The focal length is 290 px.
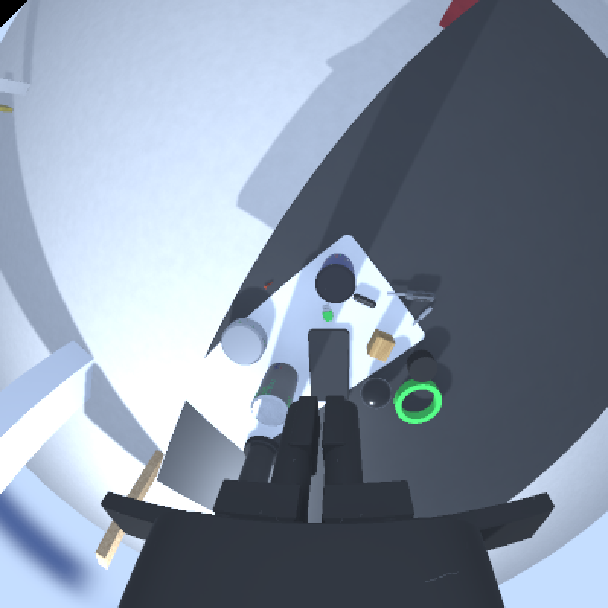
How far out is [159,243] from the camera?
128.2 cm

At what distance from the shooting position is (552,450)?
21.45 inches

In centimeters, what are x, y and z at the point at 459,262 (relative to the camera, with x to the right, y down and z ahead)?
(27.3, -8.1, 46.6)

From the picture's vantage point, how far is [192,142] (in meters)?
1.13

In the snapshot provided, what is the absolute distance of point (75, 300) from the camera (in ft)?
4.76

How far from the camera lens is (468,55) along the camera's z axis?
0.35 m

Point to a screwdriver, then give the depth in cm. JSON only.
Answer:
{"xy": [364, 300], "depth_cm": 49.5}

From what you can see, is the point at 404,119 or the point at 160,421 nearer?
the point at 404,119

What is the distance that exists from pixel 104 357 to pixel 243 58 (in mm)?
1778

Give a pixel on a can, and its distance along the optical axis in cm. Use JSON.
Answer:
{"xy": [336, 279], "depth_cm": 37.1}

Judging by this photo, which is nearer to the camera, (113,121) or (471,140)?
(471,140)

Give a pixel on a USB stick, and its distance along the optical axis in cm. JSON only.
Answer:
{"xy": [326, 313], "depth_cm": 51.4}

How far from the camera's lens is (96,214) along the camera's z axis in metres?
1.28

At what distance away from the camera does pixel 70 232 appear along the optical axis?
52.35 inches

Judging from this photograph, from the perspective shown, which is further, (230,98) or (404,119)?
(230,98)

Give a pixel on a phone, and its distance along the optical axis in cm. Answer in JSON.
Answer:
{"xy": [328, 361], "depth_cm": 54.2}

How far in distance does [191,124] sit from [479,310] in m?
1.35

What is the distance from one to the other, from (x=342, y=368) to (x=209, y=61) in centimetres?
146.5

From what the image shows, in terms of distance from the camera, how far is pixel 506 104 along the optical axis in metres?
0.36

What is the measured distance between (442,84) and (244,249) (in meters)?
1.00

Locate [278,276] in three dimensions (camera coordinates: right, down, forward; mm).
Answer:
(-46, -49, 519)

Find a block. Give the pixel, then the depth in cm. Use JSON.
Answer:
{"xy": [380, 345], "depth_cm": 48.5}
